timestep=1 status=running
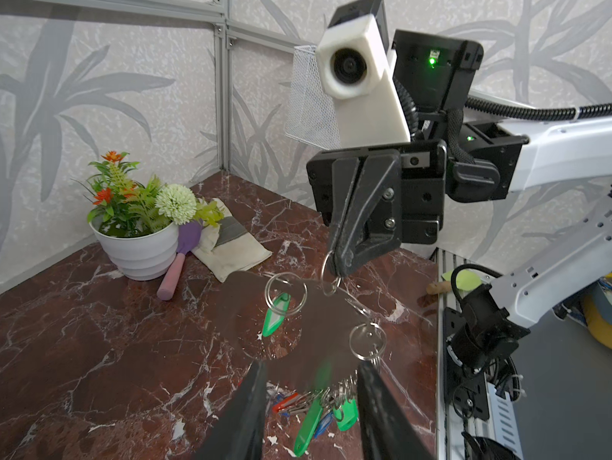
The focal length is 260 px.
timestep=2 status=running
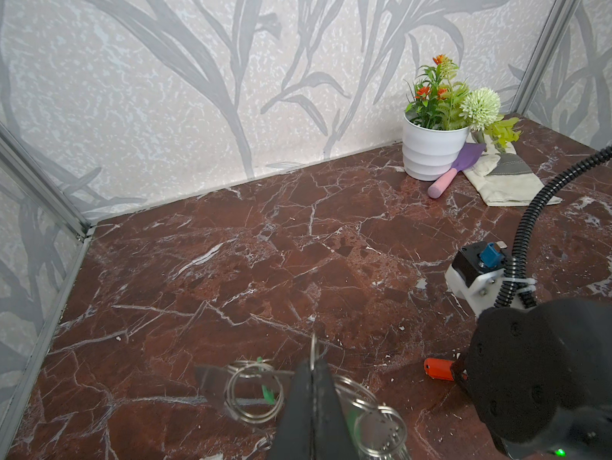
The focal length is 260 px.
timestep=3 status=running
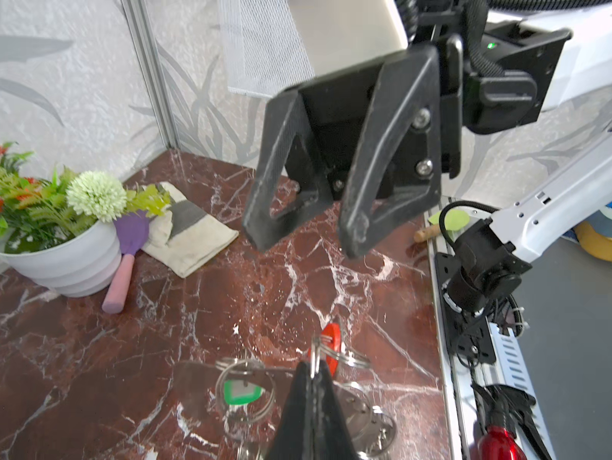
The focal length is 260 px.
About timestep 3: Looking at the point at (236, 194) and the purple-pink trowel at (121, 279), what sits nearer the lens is the purple-pink trowel at (121, 279).
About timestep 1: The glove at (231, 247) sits 0.59m from the camera.
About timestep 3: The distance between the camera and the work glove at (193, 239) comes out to 0.50m.
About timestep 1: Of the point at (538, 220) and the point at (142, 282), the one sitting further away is the point at (538, 220).
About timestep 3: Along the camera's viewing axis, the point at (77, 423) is 0.31m out.
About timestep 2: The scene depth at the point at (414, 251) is 0.43m.
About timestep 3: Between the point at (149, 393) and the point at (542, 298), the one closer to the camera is the point at (149, 393).
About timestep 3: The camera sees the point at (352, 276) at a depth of 0.48m.
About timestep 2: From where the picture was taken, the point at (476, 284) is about 0.22m away.
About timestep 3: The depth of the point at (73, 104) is 0.52m.
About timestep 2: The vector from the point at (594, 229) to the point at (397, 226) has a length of 0.32m.
